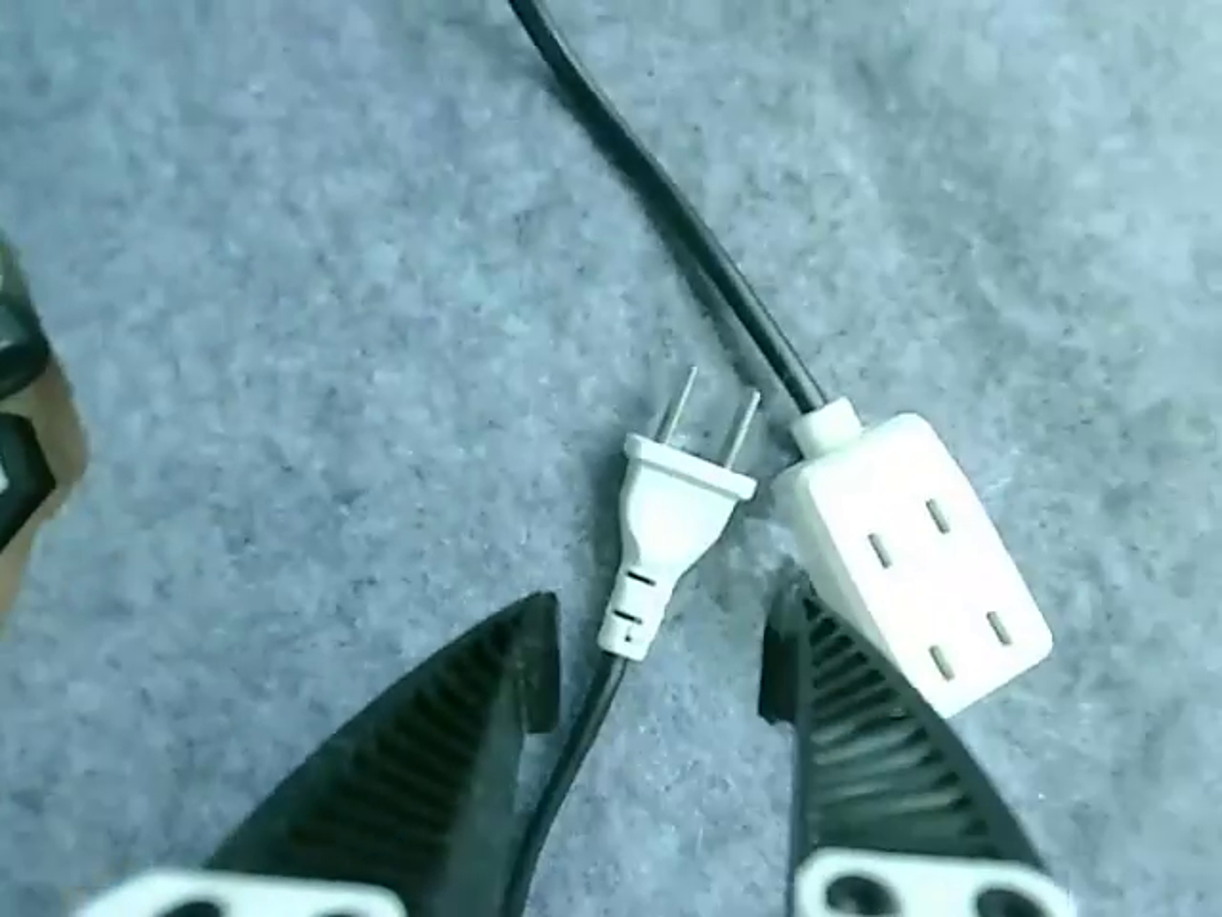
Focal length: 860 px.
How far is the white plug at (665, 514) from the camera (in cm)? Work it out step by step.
Real span ≈ 1.9 cm
Edge pixels: (620, 508), (728, 523)
Span in pixels = √((728 − 620)² + (523 − 508)²) = 109 px
Depth = focal length × real span / span in pixels = 860 × 1.9 / 109 = 15.0 cm
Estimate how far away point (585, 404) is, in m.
0.157
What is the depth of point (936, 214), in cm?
16.8
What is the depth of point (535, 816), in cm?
15.1
